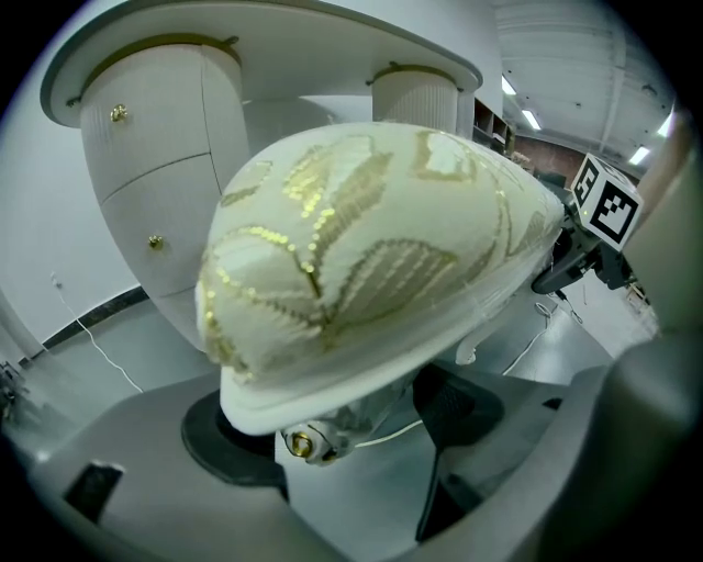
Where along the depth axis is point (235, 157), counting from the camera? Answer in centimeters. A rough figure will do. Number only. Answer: 46
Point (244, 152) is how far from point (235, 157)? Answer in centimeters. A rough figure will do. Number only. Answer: 4
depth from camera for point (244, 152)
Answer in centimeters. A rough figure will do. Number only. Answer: 46
